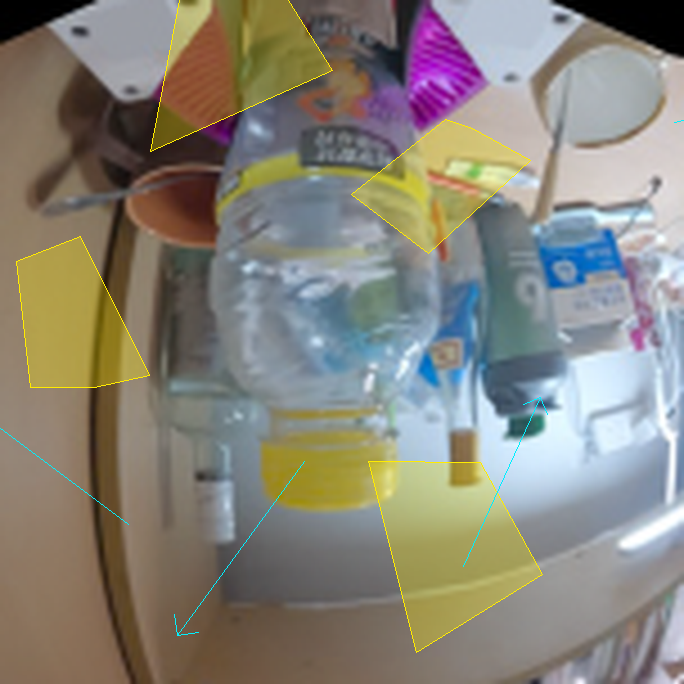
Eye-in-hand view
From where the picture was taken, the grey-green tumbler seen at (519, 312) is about 358 millimeters away.
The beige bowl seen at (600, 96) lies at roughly 179 millimeters from the camera.
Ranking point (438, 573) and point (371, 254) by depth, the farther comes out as point (438, 573).
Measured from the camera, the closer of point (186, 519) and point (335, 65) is point (335, 65).
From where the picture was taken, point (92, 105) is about 191 millimeters away.
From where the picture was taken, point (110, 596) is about 198 millimeters away.
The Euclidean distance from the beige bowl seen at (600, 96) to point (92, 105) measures 351 millimeters.
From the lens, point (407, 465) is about 607 millimeters away.
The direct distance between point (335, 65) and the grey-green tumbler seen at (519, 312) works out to 329 millimeters.
